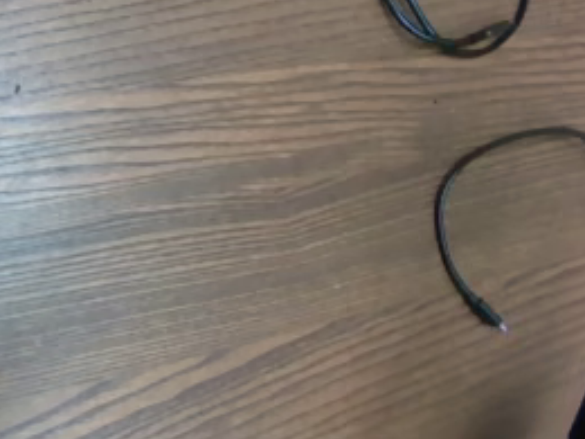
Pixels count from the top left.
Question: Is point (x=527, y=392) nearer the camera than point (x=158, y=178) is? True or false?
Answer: false

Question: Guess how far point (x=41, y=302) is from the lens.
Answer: Its depth is about 38.9 cm.

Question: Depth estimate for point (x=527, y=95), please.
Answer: Looks like 57.1 cm.

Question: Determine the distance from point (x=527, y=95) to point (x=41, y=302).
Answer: About 37.6 cm, straight-line.

